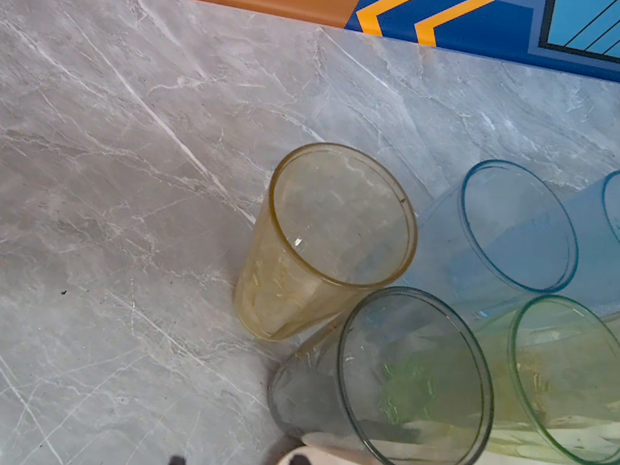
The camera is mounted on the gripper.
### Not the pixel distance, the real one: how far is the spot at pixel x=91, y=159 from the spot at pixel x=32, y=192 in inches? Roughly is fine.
2 inches.

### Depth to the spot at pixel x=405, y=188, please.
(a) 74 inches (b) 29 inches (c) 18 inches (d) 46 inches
c

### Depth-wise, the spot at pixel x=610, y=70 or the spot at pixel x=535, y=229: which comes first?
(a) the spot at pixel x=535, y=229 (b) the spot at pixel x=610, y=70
a

